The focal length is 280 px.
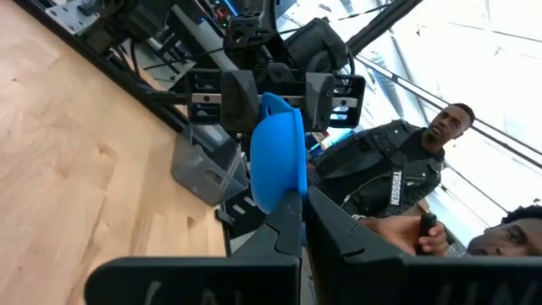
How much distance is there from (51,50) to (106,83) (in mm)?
96

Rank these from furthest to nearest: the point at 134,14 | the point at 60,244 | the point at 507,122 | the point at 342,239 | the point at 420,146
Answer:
the point at 507,122, the point at 420,146, the point at 134,14, the point at 60,244, the point at 342,239

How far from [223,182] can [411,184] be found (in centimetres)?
124.0

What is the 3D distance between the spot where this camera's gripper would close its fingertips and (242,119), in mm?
127

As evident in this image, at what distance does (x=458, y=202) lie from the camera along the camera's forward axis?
4195 mm

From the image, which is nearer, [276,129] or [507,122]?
[276,129]

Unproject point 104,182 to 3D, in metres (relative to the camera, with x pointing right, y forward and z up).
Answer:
(-0.229, 0.369, -0.037)

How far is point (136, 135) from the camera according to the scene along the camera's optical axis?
503 mm

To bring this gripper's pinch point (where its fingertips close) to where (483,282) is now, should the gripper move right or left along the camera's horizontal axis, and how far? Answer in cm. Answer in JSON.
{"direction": "right", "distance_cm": 1.8}

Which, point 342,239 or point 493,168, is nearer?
point 342,239

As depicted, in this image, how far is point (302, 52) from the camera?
1.124 feet

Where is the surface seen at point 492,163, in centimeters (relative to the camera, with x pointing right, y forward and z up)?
(292.8, 362.4, -11.5)

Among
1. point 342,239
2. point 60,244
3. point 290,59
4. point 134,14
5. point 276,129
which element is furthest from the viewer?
point 134,14

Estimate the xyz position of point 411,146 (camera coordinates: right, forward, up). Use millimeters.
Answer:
(764, 1514, 51)

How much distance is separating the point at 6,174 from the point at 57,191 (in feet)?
0.151

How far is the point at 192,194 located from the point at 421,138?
4.557 ft

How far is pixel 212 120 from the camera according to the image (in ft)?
0.935

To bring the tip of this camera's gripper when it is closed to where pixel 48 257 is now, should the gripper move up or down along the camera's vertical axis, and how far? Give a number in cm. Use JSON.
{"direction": "down", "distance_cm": 7.7}

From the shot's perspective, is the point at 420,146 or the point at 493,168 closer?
the point at 420,146

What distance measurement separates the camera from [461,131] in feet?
4.535

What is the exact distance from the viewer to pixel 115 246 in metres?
0.320

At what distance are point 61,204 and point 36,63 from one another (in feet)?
0.821

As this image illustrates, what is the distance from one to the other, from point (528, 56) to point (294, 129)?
3.873m

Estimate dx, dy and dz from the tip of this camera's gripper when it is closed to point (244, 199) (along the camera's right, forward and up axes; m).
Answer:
(-0.096, 0.710, -0.113)

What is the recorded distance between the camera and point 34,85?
0.372 metres

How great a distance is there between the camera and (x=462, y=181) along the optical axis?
13.701ft

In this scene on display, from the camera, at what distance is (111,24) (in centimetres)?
51.5
